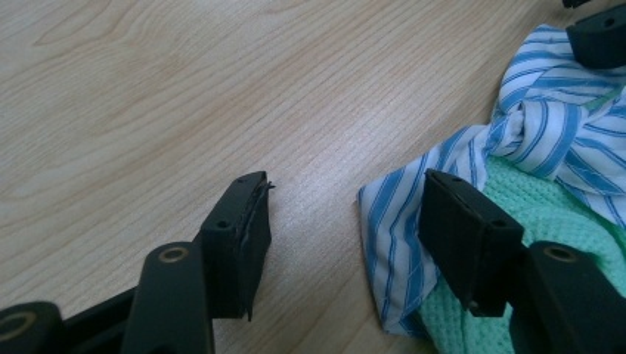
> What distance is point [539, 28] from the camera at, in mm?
132
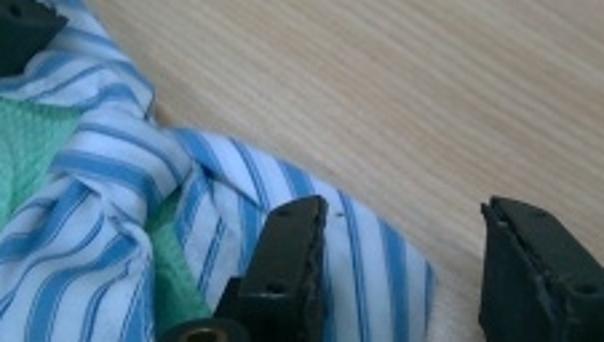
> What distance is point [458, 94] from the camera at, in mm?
136
